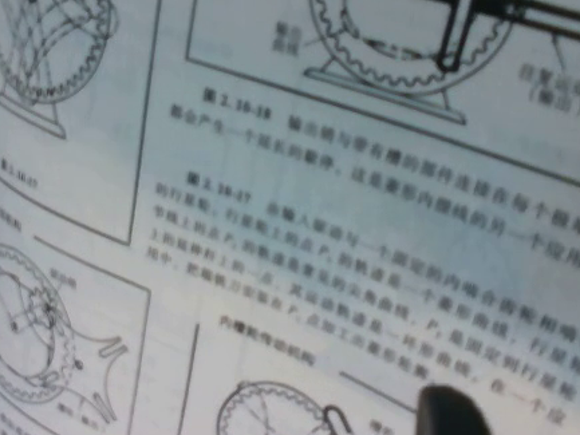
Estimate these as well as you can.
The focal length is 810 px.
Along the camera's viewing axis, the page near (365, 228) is 5.8 inches out.
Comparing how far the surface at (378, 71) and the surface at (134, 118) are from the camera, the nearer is the surface at (378, 71).
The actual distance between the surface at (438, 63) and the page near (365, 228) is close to 1.3 inches.
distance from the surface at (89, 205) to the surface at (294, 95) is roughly 2.2 inches
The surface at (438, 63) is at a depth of 5.2 inches.
